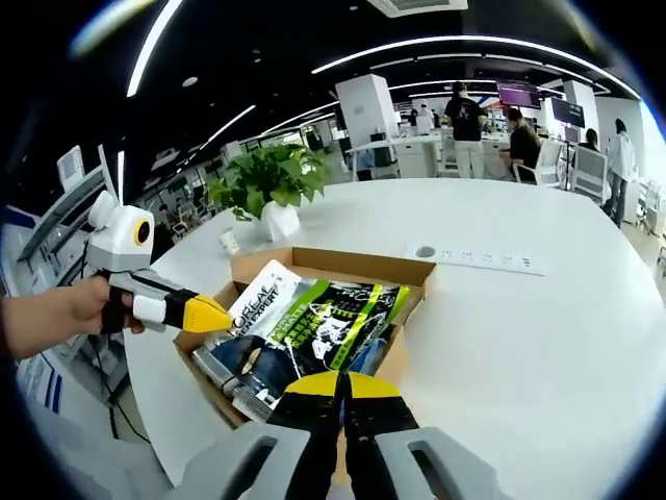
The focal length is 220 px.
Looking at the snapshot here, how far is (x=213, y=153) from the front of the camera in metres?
5.174

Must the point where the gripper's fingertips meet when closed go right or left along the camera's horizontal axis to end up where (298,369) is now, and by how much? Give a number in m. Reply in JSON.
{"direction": "left", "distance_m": 0.044}

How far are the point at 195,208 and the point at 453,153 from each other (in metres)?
5.846

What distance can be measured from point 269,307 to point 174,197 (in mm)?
6857

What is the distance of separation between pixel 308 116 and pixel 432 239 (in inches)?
250.05

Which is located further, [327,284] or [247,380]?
[327,284]

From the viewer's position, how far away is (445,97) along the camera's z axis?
4203 millimetres

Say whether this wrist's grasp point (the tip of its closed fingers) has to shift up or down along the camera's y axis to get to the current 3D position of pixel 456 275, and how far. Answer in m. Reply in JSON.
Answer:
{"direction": "up", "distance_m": 0.044}

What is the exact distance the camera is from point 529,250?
32.9cm

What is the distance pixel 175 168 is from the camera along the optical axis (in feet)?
14.838

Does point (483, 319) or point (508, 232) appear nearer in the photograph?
point (483, 319)

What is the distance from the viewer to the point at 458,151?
208.6 centimetres

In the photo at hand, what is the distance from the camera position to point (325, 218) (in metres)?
0.735

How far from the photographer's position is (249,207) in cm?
50.2

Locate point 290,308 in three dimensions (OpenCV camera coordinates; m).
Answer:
(-0.044, 0.035, 0.188)

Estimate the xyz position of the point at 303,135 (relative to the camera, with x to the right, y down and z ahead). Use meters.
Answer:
(-1.085, -3.772, 5.371)

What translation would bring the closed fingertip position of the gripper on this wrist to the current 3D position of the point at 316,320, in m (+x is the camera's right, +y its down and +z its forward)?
(-0.031, -0.014, 0.044)

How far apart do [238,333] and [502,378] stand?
0.951ft

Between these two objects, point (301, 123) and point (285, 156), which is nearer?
point (285, 156)

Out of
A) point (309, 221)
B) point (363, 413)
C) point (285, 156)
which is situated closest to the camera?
point (363, 413)

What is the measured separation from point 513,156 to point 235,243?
262.3cm

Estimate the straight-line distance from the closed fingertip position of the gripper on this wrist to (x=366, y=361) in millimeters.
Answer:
62

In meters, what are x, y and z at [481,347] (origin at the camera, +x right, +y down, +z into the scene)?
(0.176, 0.099, 0.226)

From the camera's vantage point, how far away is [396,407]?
2.84 inches

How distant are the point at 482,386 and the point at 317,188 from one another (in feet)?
1.917

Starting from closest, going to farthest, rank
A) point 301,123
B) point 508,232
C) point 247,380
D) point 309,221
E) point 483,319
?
point 247,380 < point 483,319 < point 508,232 < point 309,221 < point 301,123

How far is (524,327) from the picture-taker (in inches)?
8.56
